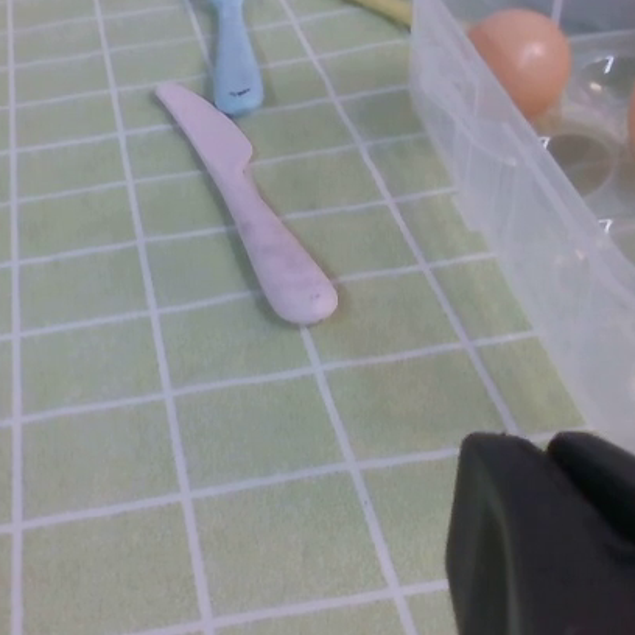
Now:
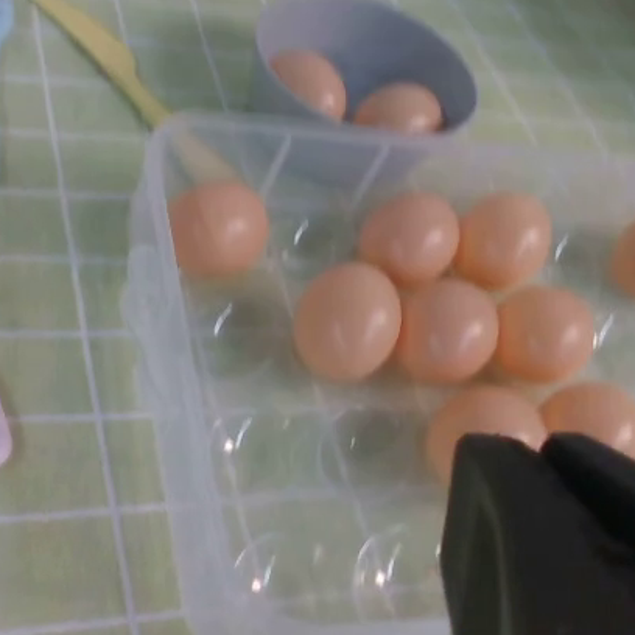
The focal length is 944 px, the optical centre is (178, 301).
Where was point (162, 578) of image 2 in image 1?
[544, 394]
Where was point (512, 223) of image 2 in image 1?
out of view
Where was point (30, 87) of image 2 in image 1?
[281, 29]
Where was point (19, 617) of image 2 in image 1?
[386, 445]
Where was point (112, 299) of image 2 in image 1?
[411, 167]
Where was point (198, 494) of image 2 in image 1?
[565, 236]
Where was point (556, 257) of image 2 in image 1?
out of view
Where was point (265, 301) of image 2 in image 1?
[586, 135]
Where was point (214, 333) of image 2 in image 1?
hidden
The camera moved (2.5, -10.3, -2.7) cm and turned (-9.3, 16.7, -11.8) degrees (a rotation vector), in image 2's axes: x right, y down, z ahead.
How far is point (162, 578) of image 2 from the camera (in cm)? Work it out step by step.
In image 1: (544, 394)
Lens distortion: small
Corrected for the turn = (544, 394) rotated by (9.3, -16.7, 11.8) degrees = (243, 280)
Parallax in y = 280 - 578 = -298 px
Pixels from centre = 280 - 301 = -21 px
Depth = (focal length * move down - pixels from centre * move ahead) / parallax = (944 * (-10.3) - (-21) * (-2.7)) / (-298) = (-9723.2 - 56.7) / (-298) = -9779.9 / (-298) = 32.8 cm
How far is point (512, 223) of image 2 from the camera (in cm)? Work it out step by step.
In image 1: out of view, so can't triangulate
Depth by eye ~ 41.8 cm
